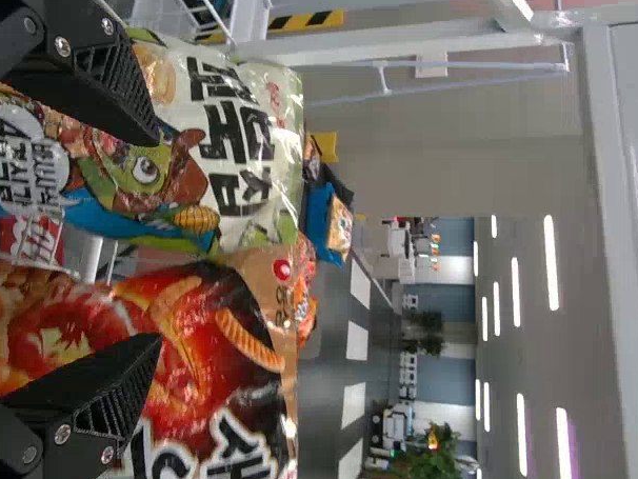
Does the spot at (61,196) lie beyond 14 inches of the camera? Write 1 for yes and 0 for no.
0
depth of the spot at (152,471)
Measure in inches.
7.4 inches
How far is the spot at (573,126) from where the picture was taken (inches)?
54.0 inches
